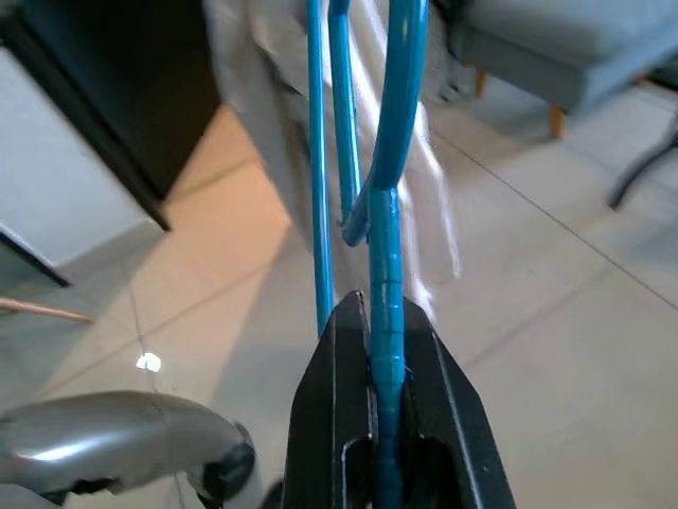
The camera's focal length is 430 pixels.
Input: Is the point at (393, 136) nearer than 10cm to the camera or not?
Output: Yes
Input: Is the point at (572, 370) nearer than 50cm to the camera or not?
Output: No
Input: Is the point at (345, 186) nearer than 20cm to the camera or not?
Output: Yes
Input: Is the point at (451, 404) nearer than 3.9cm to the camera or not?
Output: No
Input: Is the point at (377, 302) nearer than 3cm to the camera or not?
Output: No
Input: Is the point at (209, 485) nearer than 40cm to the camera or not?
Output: No
